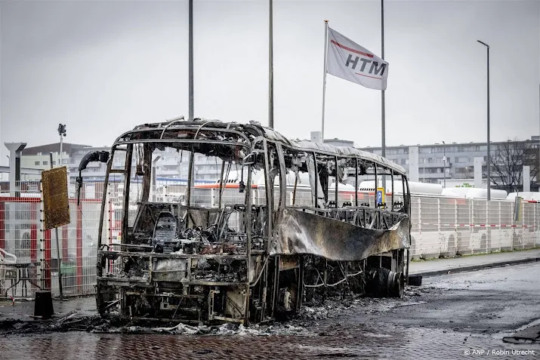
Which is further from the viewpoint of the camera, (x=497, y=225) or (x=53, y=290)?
(x=497, y=225)

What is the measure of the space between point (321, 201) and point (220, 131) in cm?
363

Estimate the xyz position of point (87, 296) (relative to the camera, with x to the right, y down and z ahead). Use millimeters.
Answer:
(-3940, 2518, 17297)

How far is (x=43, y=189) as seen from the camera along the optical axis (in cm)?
1500

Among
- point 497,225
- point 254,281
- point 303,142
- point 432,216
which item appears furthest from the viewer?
point 497,225

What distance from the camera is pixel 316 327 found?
12.9 meters

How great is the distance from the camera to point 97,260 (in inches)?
512

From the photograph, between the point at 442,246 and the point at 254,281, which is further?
the point at 442,246

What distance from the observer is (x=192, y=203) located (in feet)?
55.2

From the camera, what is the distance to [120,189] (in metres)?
19.8

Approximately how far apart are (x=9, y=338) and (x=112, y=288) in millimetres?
1759

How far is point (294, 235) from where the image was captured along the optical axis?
13625mm

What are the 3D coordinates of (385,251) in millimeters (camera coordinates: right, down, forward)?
(2607, 1619, 18031)

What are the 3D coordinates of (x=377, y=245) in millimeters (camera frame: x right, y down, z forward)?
(2326, 1425, 17328)

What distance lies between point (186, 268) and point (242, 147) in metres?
2.54

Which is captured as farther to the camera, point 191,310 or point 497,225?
point 497,225

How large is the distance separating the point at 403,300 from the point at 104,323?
7509mm

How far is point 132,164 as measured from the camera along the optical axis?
1430 cm

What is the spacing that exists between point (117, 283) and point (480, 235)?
29.9 metres

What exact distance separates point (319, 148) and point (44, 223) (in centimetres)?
545

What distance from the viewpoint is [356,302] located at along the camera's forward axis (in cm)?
1698

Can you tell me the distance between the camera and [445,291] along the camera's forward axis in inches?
784

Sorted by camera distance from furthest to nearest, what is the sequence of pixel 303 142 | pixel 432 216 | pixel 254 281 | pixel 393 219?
pixel 432 216 > pixel 393 219 > pixel 303 142 > pixel 254 281
